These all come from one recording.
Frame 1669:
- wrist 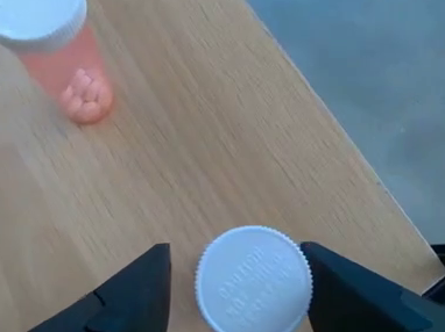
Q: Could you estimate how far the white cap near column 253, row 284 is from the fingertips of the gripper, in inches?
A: about 0.9 inches
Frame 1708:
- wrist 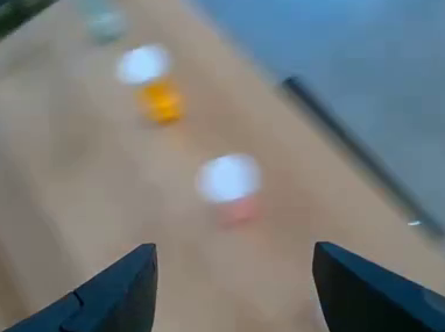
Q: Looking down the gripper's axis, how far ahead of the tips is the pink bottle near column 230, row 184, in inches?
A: about 3.7 inches
